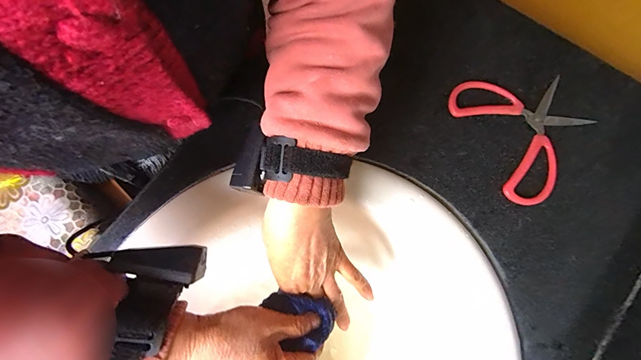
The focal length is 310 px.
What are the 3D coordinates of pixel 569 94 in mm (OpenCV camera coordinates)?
(301, -103, 375)

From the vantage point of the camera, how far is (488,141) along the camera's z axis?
14.33 inches

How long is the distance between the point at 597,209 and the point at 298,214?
346 millimetres

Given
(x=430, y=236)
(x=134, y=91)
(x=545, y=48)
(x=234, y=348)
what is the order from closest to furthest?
(x=134, y=91)
(x=234, y=348)
(x=430, y=236)
(x=545, y=48)

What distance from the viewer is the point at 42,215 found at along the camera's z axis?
0.377m

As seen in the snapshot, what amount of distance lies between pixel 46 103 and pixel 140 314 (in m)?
0.161

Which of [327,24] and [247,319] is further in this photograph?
[247,319]

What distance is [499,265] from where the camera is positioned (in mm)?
333

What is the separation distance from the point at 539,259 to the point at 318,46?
321 millimetres

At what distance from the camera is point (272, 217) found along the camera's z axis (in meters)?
0.257

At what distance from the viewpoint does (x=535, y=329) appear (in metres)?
0.320

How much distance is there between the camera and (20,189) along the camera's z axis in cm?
38.5

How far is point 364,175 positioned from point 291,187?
12.7 centimetres

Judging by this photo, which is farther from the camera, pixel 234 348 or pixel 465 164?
pixel 465 164

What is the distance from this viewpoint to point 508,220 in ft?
1.131

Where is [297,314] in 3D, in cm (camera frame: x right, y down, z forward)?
(-2.0, 12.2, 28.1)

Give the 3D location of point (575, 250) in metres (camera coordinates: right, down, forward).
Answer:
(0.279, 0.077, 0.340)

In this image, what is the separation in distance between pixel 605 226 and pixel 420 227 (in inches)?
8.08

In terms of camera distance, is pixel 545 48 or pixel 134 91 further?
pixel 545 48

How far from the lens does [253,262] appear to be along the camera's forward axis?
473 millimetres

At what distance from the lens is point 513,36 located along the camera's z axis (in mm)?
392

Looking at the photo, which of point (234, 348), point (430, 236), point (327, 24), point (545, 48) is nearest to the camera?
point (327, 24)

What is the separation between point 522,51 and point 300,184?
0.349 m
